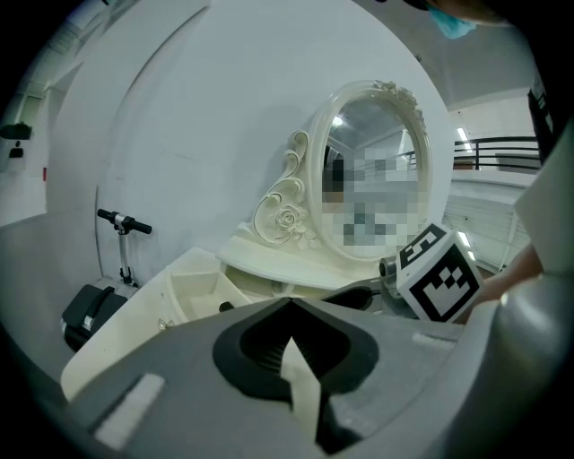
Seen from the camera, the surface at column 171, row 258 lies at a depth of 0.37 m.
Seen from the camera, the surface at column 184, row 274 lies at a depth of 0.18 m.
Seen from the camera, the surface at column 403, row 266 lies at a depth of 0.10 m.
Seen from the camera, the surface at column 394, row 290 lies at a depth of 0.10 m.
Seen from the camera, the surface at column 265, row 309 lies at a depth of 0.08 m.
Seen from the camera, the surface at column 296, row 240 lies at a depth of 0.38 m.
